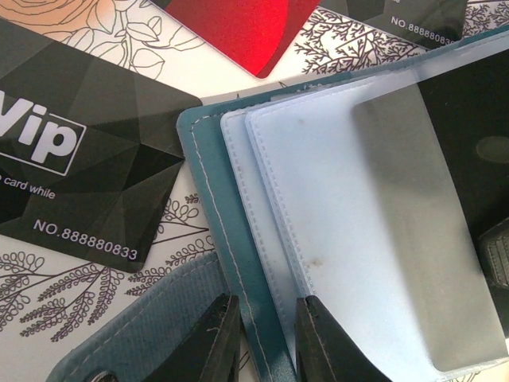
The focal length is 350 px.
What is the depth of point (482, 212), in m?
0.100
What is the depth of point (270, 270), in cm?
9.5
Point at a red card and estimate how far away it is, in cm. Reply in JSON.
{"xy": [250, 28], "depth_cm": 10.9}
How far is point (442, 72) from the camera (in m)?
0.104
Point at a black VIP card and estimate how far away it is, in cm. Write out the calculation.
Location: (51, 173)
Opposite edges: (6, 235), (65, 45)
Span in pixels = √((65 - 6)² + (235 - 45)²) = 199 px
Real span ≈ 5.4 cm
Distance from the camera = focal length · real span / span in pixels = 350 · 5.4 / 199 = 9.5 cm
